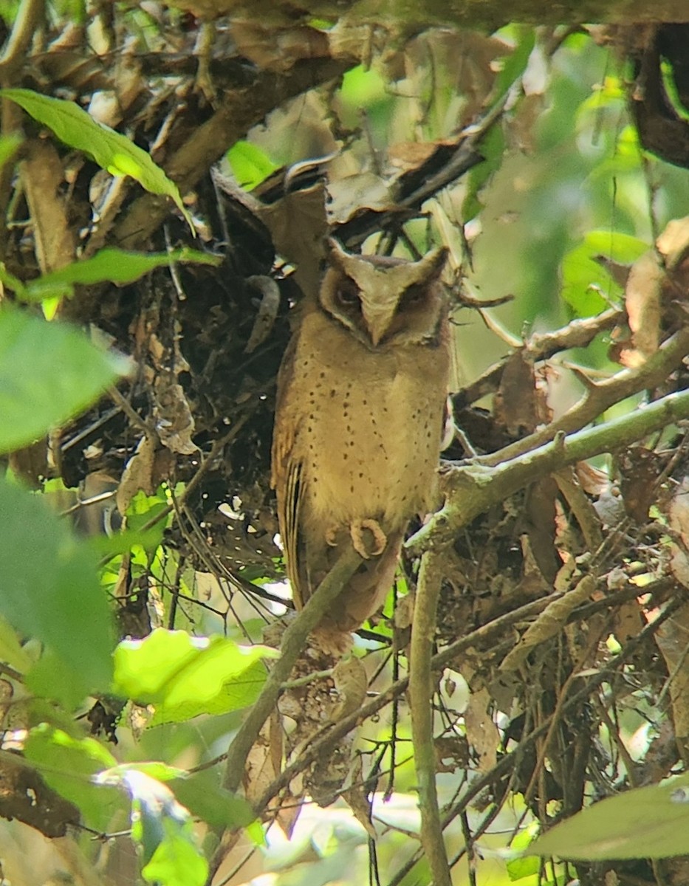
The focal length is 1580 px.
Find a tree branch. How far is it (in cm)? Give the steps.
Location: (286, 664)
Opposite edges: (222, 785), (350, 545)
Size in pixels = √((350 - 222)² + (785 - 545)²) = 272 px
True size ≈ 13.3 cm
Distance from the camera = focal length × true size / size in pixels = 1580 × 13.3 / 272 = 77.3 cm
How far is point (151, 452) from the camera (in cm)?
83.4
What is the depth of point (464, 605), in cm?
91.3
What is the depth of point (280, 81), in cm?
76.7
